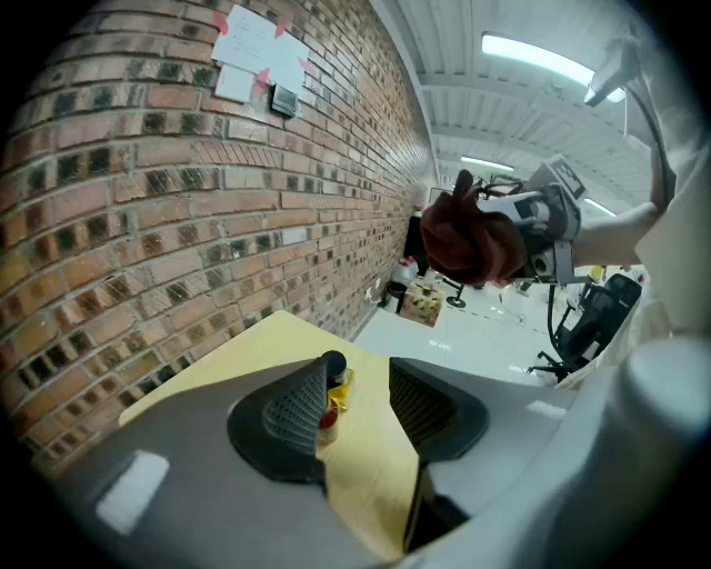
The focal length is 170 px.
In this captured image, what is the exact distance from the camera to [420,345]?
4.704 ft

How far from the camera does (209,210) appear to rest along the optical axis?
0.294m

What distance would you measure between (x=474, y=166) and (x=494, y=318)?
2948mm

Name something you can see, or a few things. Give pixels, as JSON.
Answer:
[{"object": "bottle", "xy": [332, 385]}]

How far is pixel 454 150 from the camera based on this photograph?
248.8 cm

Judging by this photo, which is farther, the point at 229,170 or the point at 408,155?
the point at 408,155

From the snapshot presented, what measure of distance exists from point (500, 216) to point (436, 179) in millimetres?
4366

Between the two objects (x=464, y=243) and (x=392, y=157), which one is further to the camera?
(x=392, y=157)

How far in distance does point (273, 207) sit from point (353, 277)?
713mm

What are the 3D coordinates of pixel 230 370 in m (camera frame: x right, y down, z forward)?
(-0.316, 0.231, 0.330)

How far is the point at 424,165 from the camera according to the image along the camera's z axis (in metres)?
2.274

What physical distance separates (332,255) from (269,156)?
50.5cm

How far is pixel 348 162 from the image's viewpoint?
0.688 meters

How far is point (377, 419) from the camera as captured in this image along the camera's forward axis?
279mm

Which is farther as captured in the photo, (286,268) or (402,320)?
(402,320)

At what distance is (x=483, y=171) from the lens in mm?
2570

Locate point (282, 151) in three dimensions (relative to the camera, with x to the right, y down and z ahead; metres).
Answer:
(-0.218, -0.376, 0.402)

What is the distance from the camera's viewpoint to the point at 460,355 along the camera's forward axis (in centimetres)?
132.2
